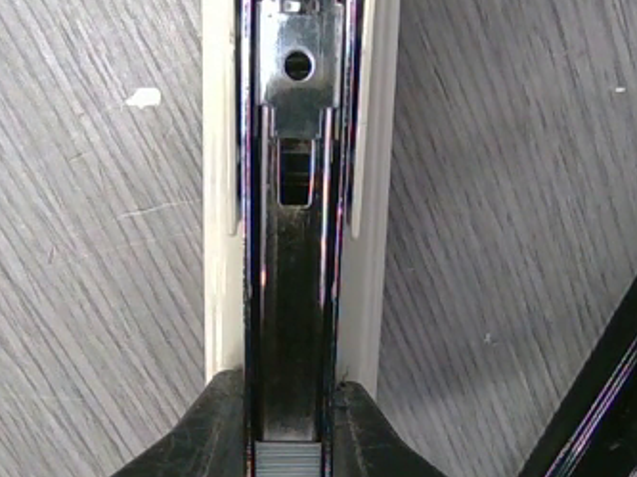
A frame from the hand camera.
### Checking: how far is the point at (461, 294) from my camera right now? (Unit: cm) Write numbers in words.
Fifteen centimetres

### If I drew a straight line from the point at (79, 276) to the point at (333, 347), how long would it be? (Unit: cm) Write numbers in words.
Six centimetres

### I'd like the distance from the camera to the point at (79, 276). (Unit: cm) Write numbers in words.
Fifteen centimetres

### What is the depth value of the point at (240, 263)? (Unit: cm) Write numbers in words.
Twelve centimetres

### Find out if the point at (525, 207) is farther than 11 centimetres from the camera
Yes

